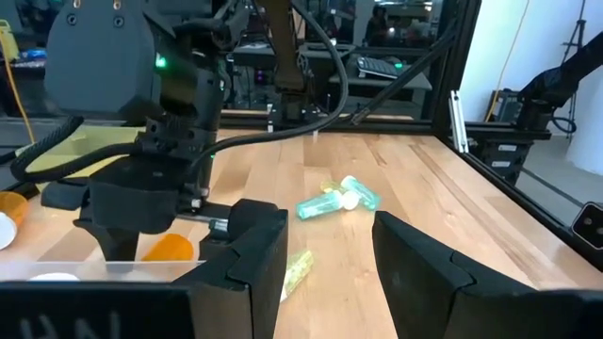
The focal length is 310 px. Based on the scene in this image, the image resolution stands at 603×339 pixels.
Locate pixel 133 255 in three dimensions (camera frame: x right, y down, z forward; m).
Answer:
(-0.150, 0.073, 0.265)

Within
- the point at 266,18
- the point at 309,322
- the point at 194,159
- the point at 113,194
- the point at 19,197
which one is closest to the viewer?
the point at 113,194

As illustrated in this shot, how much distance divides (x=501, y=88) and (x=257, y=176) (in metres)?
3.95

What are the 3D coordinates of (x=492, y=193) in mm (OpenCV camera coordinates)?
(334, 38, 537)

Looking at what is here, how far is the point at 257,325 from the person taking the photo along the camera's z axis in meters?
0.07

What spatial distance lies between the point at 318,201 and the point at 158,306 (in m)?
0.41

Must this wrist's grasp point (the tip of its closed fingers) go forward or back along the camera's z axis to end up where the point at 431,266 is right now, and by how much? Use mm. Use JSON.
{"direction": "back", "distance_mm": 43}

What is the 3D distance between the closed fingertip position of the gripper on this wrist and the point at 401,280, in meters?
0.03

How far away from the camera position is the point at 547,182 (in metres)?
3.00

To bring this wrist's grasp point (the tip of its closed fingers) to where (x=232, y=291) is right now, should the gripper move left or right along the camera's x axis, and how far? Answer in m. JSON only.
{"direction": "left", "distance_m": 0.022}

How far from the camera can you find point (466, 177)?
597 millimetres

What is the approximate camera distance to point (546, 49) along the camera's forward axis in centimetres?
335.8

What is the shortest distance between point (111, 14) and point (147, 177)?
9.9 cm

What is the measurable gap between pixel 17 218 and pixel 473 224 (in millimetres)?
606

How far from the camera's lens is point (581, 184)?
3.01m

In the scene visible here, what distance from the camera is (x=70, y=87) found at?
16.0cm

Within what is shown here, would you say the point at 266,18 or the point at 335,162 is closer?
the point at 266,18

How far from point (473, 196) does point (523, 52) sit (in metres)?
3.84

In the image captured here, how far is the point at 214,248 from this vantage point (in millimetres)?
226

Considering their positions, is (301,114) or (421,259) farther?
(301,114)

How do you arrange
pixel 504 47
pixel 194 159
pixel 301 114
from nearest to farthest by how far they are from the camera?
pixel 194 159 < pixel 301 114 < pixel 504 47

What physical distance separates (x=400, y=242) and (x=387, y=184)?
489 mm

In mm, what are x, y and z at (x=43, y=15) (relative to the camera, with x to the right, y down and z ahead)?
(-2467, -1485, 2862)

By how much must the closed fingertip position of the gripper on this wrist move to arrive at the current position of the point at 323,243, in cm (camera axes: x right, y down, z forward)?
(1.5, 7.1, 27.8)

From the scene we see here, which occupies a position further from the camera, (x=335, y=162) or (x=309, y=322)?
(x=335, y=162)

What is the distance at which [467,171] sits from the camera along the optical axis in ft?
2.04

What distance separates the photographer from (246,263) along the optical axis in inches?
2.64
